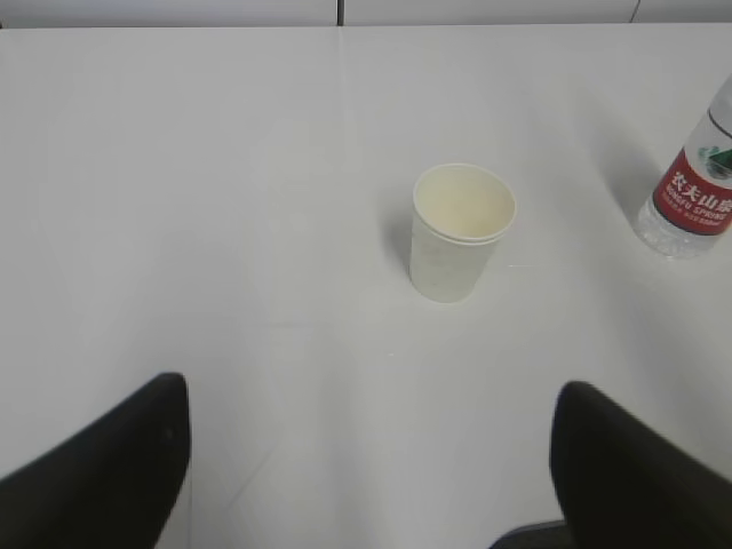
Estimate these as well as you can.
How much distance separates the camera from the spot at pixel [437, 215]? [inches] -> 15.9 inches.
In terms of depth, which comes first from the camera: the spot at pixel [209, 98] or the spot at pixel [413, 531]? -> The spot at pixel [413, 531].
Work out whether the spot at pixel [90, 124] or the spot at pixel [280, 386] is the more distant one. -> The spot at pixel [90, 124].
Please determine how far apart the spot at pixel [90, 124] and the spot at pixel [615, 378] are. [inches] -> 19.9 inches.
Work out how far the spot at pixel [198, 423] is from the camera's viewpoint. [inches] -> 14.1 inches.
